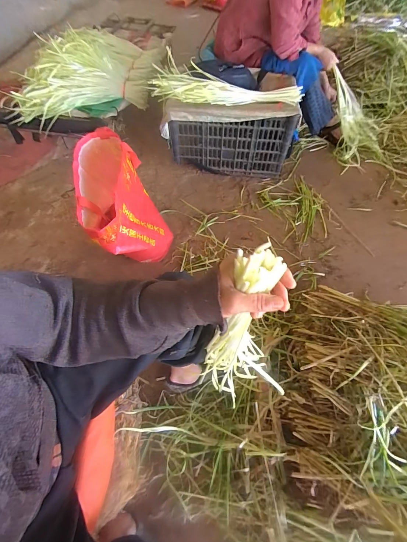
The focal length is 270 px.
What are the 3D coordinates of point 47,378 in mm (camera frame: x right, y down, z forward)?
(-251, 173, 429)

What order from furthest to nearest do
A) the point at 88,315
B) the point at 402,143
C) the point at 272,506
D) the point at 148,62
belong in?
the point at 402,143, the point at 148,62, the point at 272,506, the point at 88,315

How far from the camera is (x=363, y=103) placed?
155.5 cm

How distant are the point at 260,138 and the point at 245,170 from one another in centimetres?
16.1

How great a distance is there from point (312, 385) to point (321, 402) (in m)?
0.05

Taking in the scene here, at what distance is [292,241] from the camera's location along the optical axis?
1073 mm

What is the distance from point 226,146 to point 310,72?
1.539ft

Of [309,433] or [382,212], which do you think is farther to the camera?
[382,212]

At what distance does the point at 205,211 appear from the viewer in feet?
3.71

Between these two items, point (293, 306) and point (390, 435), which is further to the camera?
point (293, 306)

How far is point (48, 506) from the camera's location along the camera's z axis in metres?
0.39

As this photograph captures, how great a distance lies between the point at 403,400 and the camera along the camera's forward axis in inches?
22.13

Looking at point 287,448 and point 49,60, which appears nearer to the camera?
point 287,448

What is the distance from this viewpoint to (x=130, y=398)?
66.4cm

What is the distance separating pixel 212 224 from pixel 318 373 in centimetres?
67.5

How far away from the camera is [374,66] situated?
1.53m

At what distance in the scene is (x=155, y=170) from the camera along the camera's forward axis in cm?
128.5

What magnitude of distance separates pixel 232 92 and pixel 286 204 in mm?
500

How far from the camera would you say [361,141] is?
1354 millimetres

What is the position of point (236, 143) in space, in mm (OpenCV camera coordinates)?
(140, -535, 1126)

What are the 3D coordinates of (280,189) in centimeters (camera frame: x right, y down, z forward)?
(35.1, -37.0, 121.9)

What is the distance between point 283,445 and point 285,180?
1.05m

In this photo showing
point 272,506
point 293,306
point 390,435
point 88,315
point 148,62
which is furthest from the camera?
point 148,62
